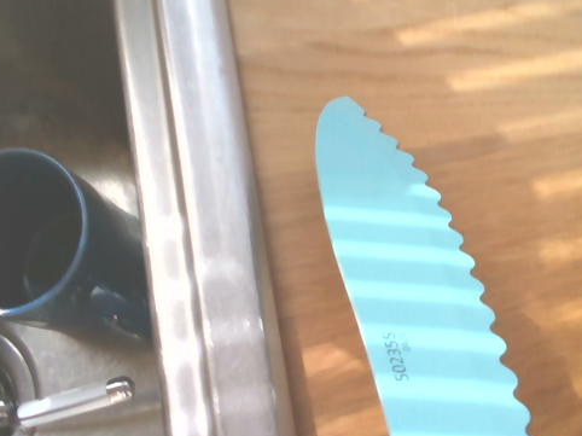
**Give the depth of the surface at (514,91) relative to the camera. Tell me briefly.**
About 26.6 centimetres from the camera.

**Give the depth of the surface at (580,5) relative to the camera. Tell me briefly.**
About 27.4 centimetres from the camera.

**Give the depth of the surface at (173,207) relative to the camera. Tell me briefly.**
About 25.2 centimetres from the camera.

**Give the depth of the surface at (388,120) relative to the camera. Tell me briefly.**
About 26.6 centimetres from the camera.

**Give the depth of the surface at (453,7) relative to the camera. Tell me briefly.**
About 27.7 centimetres from the camera.

